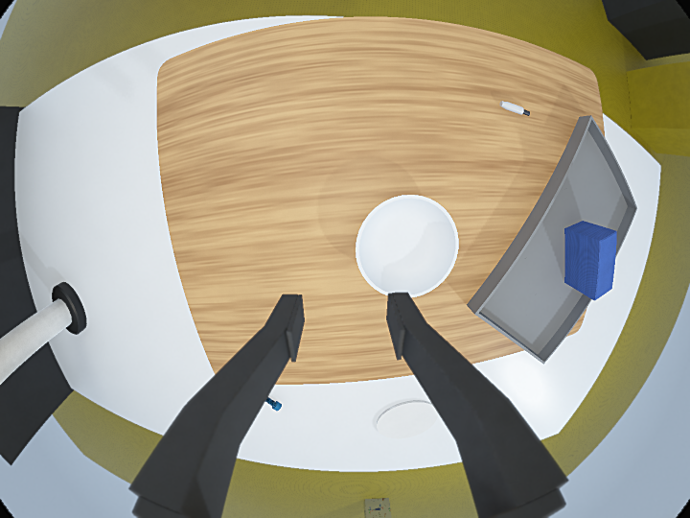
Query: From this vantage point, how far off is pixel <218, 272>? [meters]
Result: 0.247 meters
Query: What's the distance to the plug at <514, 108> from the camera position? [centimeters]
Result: 19.2 centimeters
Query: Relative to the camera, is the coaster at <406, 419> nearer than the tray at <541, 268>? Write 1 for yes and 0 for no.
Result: 0
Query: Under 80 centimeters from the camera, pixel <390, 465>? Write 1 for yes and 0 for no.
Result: 1
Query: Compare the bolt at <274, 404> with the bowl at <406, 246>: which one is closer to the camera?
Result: The bowl
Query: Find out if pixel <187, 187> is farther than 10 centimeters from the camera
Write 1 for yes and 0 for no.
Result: 1
